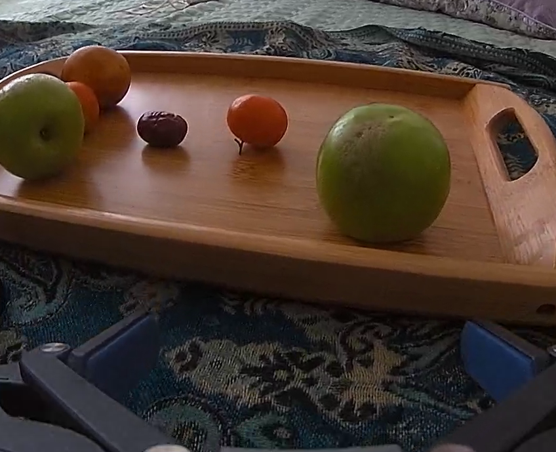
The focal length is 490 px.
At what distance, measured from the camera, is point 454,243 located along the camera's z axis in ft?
0.68

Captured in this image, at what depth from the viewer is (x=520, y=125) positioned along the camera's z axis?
10.90 inches

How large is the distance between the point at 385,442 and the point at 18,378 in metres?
0.10

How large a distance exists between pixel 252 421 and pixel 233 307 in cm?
5.3

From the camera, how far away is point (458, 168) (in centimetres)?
26.5

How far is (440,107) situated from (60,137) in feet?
0.87

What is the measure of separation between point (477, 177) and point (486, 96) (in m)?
0.10

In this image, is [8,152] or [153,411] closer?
[153,411]

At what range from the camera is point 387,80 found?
0.37 metres

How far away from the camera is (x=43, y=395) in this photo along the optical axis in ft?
0.25

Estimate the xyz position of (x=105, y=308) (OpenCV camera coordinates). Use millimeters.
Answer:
(-68, 33, 183)

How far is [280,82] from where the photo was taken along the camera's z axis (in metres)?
0.38

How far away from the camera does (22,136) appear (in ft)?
0.73

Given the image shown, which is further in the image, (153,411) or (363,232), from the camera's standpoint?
(363,232)

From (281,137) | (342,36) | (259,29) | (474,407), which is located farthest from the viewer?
(342,36)

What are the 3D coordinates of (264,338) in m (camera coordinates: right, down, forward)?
(-0.005, 0.040, 0.173)

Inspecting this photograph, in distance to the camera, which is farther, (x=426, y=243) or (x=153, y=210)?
(x=153, y=210)

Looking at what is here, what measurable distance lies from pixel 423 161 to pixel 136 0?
2.888 feet

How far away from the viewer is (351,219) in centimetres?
19.4

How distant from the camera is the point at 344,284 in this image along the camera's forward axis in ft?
0.57

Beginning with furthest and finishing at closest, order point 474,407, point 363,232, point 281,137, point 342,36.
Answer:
point 342,36
point 281,137
point 363,232
point 474,407

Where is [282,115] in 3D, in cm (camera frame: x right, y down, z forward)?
(0.2, -6.2, 26.8)

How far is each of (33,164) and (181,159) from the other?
84mm
